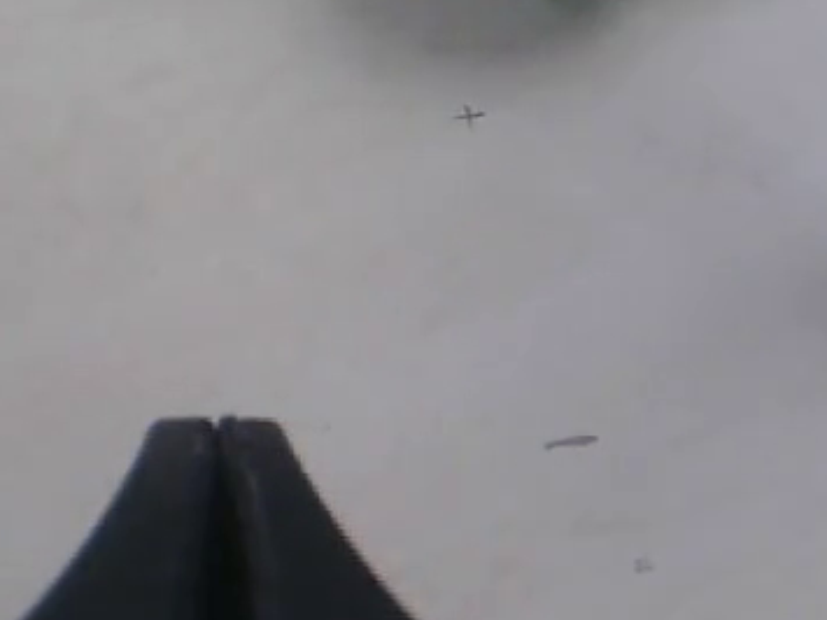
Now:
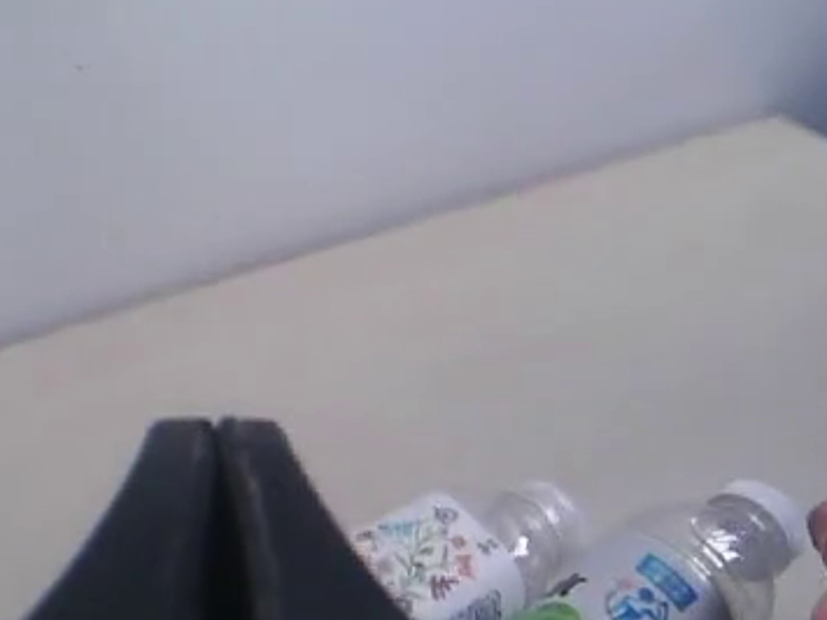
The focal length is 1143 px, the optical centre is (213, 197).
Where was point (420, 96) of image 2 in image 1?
out of view
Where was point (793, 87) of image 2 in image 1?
out of view
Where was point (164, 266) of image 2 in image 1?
out of view
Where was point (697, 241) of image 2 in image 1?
out of view
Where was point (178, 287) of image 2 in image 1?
out of view
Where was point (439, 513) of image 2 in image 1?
out of view
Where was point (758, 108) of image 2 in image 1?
out of view
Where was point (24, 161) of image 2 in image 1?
out of view
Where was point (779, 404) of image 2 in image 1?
out of view
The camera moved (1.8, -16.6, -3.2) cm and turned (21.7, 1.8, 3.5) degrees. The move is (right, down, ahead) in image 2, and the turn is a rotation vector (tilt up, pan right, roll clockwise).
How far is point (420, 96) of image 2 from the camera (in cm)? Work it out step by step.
Same point in image 1: out of view, so can't triangulate
Estimated depth ~ 72.3 cm
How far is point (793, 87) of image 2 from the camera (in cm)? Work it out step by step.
Same point in image 1: out of view, so can't triangulate
Estimated depth ~ 89.9 cm
